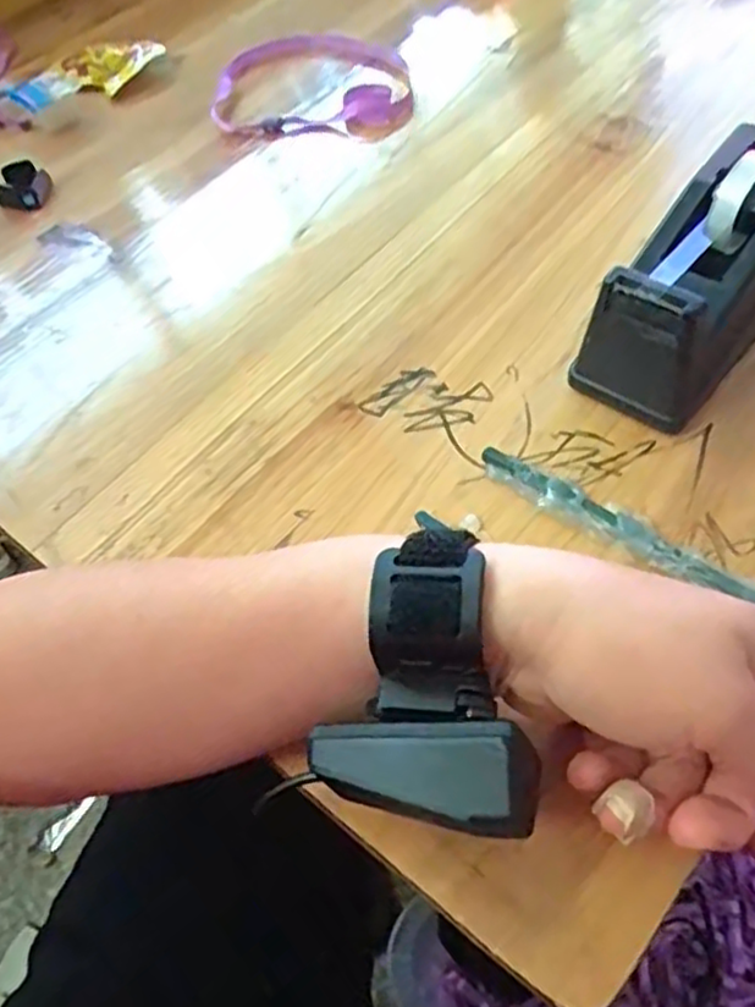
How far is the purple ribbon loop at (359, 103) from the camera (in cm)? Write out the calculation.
Edge pixels: (215, 89), (413, 92)
True size: about 15.1 cm
Size in pixels = sqrt((413 - 215)^2 + (92 - 89)^2) = 198 px
Focal length: about 790 px
Depth = focal length * true size / size in pixels = 790 * 15.1 / 198 = 60.2 cm
